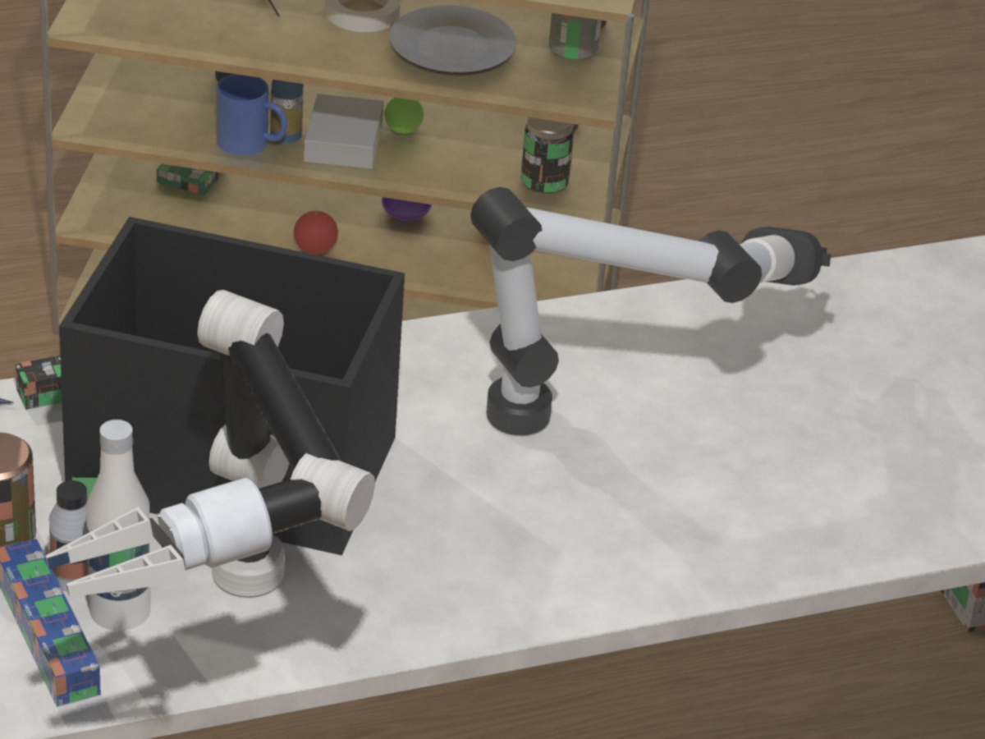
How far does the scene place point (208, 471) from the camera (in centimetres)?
279.5

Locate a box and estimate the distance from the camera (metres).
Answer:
(48,624), 2.653 metres

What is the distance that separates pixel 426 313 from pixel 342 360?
1.58 m

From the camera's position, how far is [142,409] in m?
2.77

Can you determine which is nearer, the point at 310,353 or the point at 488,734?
the point at 310,353

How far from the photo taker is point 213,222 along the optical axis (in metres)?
4.34

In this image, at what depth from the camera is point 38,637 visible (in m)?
2.64

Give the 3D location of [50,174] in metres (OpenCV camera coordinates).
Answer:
(-0.675, -0.298, 4.212)

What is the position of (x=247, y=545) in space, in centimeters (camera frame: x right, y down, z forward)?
(-21.6, 15.5, 243.0)

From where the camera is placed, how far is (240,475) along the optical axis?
2.67 meters

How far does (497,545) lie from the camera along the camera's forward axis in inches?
112.07

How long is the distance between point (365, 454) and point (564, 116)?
50.27 inches

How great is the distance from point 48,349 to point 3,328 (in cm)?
9.2

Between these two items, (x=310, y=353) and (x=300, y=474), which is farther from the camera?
(x=310, y=353)

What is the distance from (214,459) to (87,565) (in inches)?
7.06

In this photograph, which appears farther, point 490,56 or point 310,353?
point 490,56

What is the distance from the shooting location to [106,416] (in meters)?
2.79

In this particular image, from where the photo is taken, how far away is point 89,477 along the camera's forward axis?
2.84m
